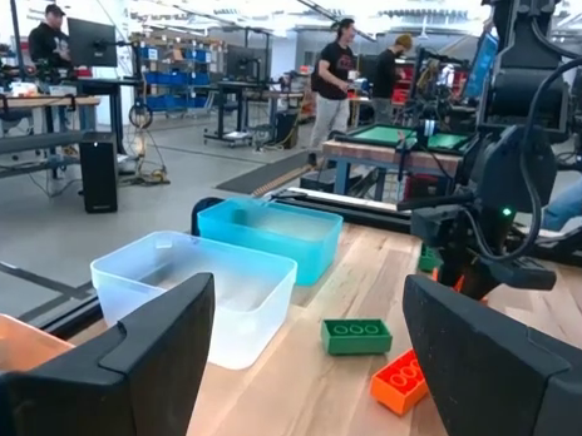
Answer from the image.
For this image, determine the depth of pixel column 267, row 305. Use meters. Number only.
0.363
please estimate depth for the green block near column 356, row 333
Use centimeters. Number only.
39.6
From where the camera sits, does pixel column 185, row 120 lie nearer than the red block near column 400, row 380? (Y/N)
N.
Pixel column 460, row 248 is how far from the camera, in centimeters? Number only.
41.8
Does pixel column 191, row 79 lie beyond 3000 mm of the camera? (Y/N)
Y.
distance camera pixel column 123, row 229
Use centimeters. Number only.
279.4
